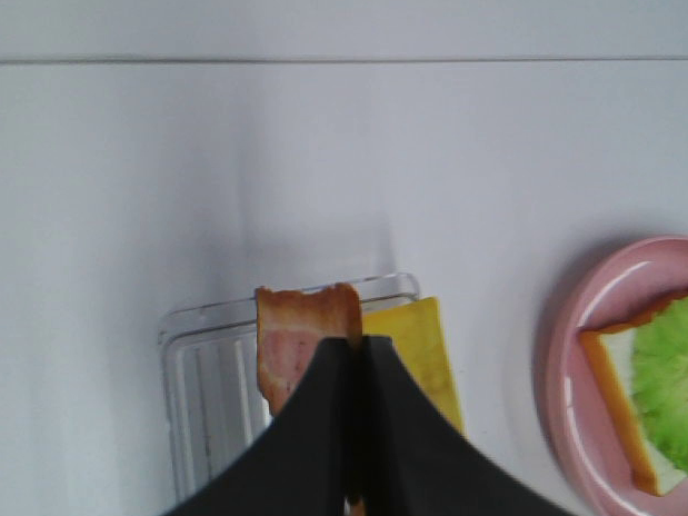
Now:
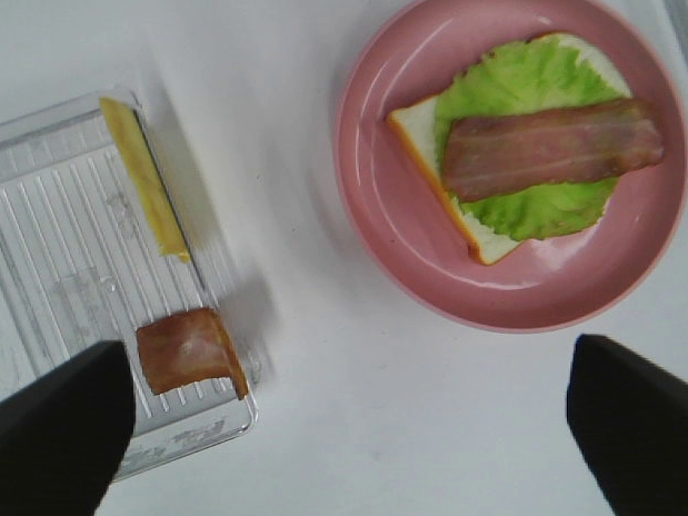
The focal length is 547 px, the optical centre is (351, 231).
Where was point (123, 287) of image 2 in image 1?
hidden
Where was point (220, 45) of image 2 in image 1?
[446, 234]
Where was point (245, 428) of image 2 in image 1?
out of view
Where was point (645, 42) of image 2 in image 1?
out of view
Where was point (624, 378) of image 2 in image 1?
on the gripper
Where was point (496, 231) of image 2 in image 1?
[675, 466]
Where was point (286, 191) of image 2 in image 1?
[483, 386]
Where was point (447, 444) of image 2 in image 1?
out of view
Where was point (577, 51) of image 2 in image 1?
out of view
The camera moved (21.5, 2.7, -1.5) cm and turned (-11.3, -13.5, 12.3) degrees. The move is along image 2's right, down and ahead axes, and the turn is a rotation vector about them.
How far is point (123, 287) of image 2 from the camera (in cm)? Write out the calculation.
Match in image 1: hidden, so can't triangulate
Depth ≈ 33.5 cm
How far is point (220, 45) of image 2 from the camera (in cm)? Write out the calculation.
Match in image 1: (446, 234)
Lens distortion: small
With the camera's turn undone = (446, 234) rotated by (11.3, 13.5, -12.3) degrees = (577, 84)
Disparity in x = 577 − 220 = 357 px
Pixels from centre = 577 − 351 = 226 px
Depth = (focal length × move right − pixels from centre × move ahead) / disparity = (547 × 21.5 − 226 × (-1.5)) / 357 = (11760.5 − (-339)) / 357 = 12099.5 / 357 = 33.9 cm
